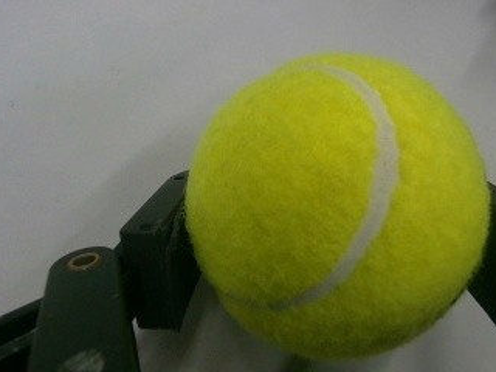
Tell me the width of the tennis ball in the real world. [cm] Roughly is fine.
5 cm
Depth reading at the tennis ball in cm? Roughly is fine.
4 cm
